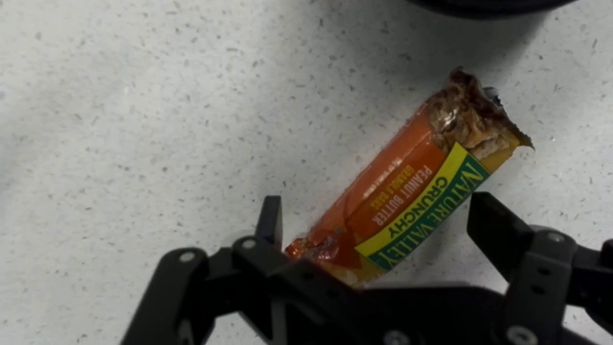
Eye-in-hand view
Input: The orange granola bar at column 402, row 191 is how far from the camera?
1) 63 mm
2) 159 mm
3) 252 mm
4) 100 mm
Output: 2
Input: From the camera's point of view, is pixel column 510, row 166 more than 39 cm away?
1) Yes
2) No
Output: 2
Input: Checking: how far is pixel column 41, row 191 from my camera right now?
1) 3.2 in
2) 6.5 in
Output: 2
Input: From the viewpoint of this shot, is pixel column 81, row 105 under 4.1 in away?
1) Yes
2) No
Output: 2
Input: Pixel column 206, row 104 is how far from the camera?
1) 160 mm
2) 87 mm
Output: 1
